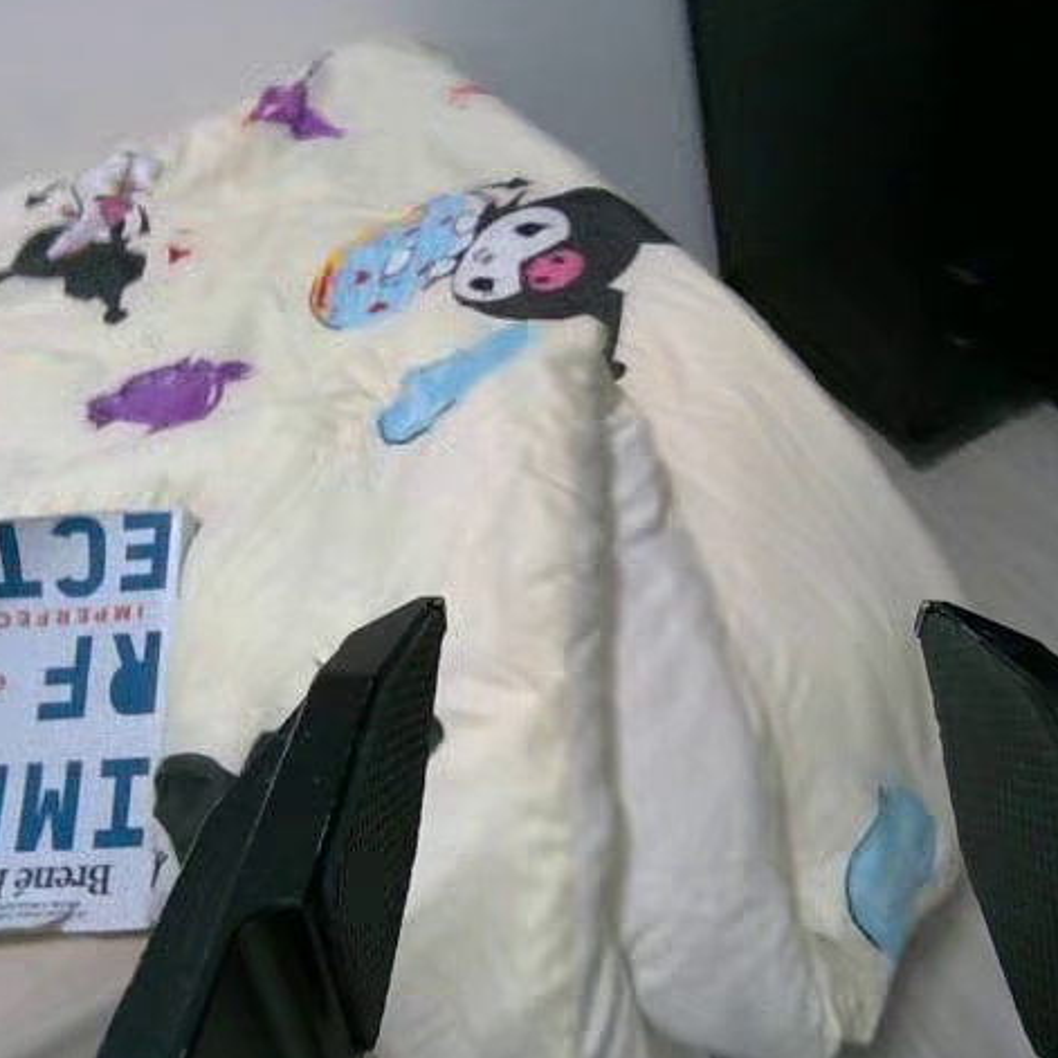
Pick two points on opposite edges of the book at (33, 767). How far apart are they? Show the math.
Physical size ≈ 18.9 cm
Edges: (33, 520), (33, 928)
Apparent size = 928 − 520 = 408 px
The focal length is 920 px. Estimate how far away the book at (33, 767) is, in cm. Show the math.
Distance from the camera = focal length × physical size ÷ apparent size = 920 × 18.9 ÷ 408 = 42.6 cm
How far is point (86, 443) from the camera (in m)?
0.61
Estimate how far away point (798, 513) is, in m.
0.48
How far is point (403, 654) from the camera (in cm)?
9.4
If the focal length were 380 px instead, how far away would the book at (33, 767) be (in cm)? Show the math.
Distance from the camera = focal length × physical size ÷ apparent size = 380 × 18.9 ÷ 408 = 17.6 cm
